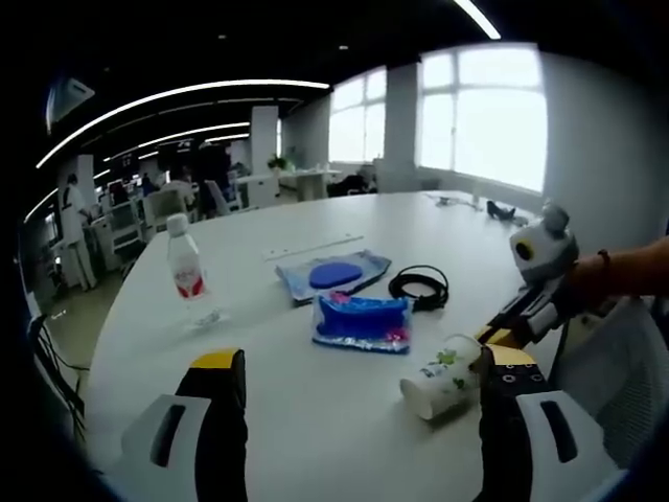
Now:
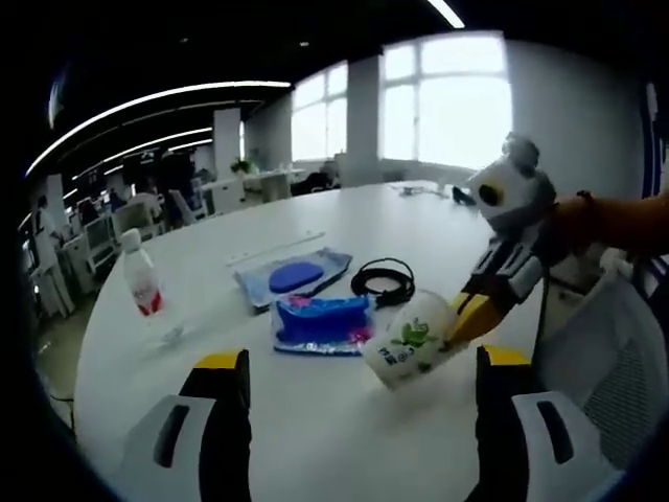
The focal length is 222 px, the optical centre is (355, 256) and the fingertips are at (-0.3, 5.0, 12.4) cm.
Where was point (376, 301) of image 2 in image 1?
[414, 305]
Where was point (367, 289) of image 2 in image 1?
[404, 292]
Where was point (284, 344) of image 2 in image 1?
[324, 337]
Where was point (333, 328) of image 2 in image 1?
[372, 326]
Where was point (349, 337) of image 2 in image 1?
[386, 335]
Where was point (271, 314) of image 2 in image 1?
[313, 307]
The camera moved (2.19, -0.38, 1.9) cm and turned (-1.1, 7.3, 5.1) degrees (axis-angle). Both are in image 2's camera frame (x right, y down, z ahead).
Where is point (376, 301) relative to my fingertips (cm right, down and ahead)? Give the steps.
Match in image 1: (414, 305)
Lens distortion: too large to triangulate
Depth: about 34.0 cm
Right of the camera = (x - centre x) * depth / focal length = (376 - 355) * 34.0 / 222 = 3.2 cm
Down from the camera = (y - centre y) * depth / focal length = (301 - 256) * 34.0 / 222 = 6.9 cm
From the fingertips = (right, down, depth) - fingertips = (3.2, 6.9, 34.0) - (-0.3, 5.0, 12.4) = (3.5, 1.9, 21.6) cm
Between the fingers? no
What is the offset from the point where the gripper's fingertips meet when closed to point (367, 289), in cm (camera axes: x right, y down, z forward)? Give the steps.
Match in image 1: (404, 292)
Lens distortion: too large to triangulate
Depth: about 36.8 cm
Right of the camera = (x - centre x) * depth / focal length = (367 - 355) * 36.8 / 222 = 2.0 cm
Down from the camera = (y - centre y) * depth / focal length = (289 - 256) * 36.8 / 222 = 5.5 cm
From the fingertips = (right, down, depth) - fingertips = (2.0, 5.5, 36.8) - (-0.3, 5.0, 12.4) = (2.3, 0.5, 24.4) cm
Between the fingers? no
